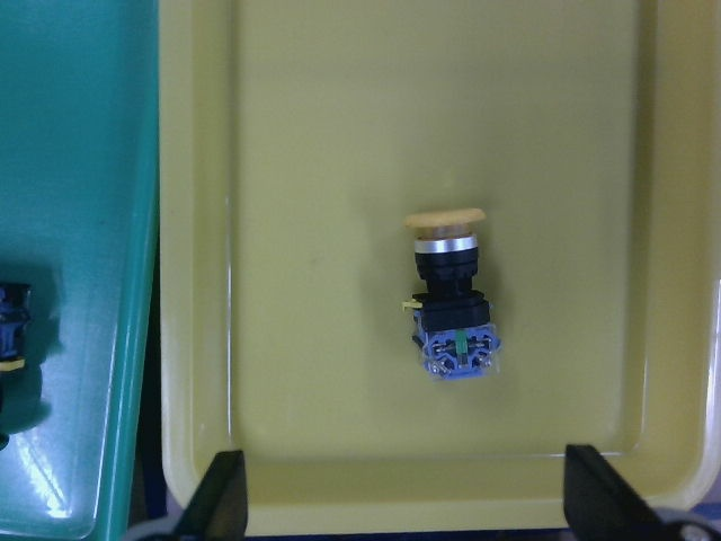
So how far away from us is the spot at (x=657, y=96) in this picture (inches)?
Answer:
10.4 inches
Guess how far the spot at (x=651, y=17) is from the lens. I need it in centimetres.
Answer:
26.4 centimetres
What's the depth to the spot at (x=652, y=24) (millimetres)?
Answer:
264 millimetres
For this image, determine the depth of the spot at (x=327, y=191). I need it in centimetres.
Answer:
25.8 centimetres
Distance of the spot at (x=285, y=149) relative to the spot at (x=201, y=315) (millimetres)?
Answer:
89 millimetres
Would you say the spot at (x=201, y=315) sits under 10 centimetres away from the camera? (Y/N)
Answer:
N
